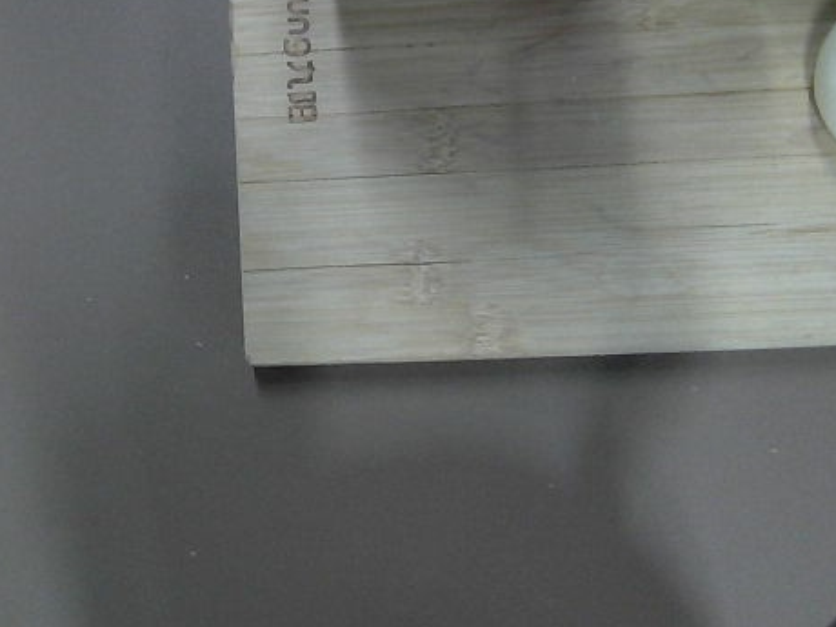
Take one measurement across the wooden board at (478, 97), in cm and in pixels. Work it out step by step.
Real size ~ 19.5 cm
Endpoints: (235, 97), (809, 97)
Size in pixels = 809 - 235 = 574 px
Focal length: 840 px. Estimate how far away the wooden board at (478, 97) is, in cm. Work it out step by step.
Depth = focal length * real size / size in pixels = 840 * 19.5 / 574 = 28.5 cm
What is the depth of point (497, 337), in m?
0.289
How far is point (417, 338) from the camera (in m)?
0.291
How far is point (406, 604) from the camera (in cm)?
30.3
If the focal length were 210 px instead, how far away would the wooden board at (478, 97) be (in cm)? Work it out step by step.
Depth = focal length * real size / size in pixels = 210 * 19.5 / 574 = 7.1 cm
